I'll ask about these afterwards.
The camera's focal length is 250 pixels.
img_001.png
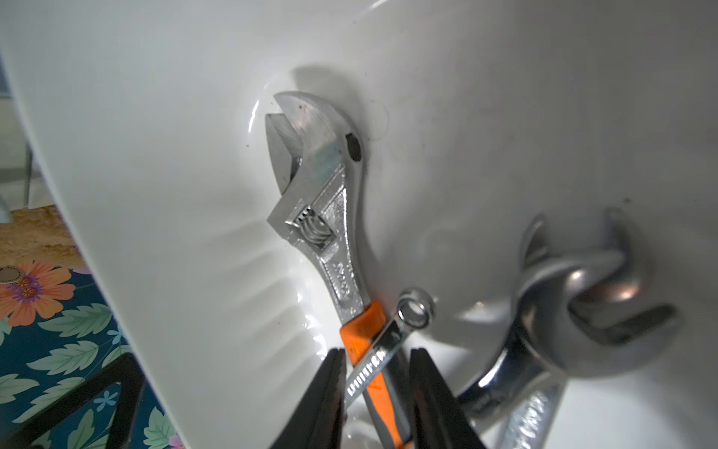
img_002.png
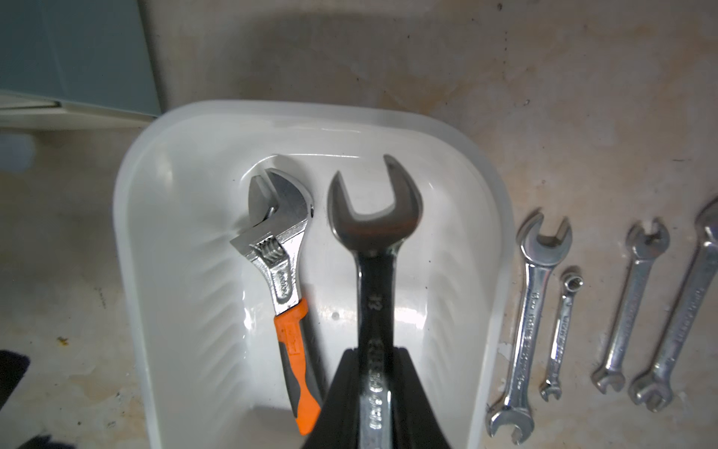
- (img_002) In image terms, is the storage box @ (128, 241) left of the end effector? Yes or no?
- Yes.
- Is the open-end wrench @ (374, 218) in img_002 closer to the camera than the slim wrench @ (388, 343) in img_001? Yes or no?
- Yes.
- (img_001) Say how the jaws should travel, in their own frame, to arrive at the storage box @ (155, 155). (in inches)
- 2.9 in to the left, 2.7 in up, 1.0 in forward.
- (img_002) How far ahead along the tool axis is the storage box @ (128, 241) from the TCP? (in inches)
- 1.0 in.
